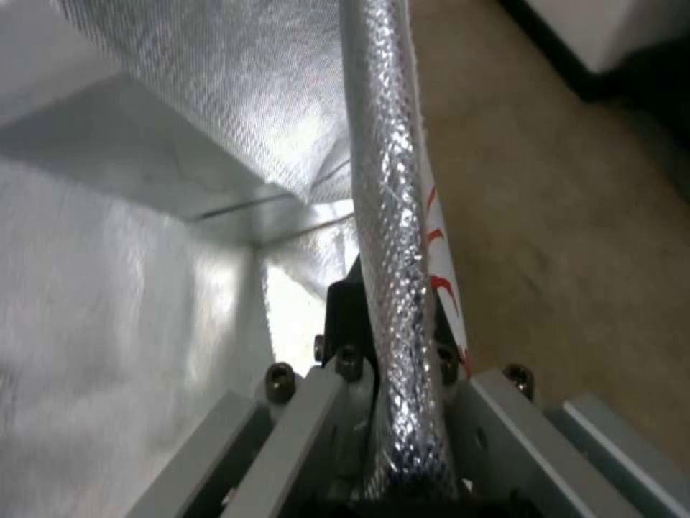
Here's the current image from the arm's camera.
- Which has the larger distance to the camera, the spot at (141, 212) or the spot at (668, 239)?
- the spot at (668, 239)
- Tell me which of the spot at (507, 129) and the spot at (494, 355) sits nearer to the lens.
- the spot at (494, 355)
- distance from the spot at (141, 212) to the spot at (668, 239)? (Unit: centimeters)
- 85.6 cm
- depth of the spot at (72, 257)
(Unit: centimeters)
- 18.9 cm
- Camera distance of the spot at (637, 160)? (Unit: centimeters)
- 73.7 cm
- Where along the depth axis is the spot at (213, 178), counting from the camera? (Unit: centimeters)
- 22.7 cm
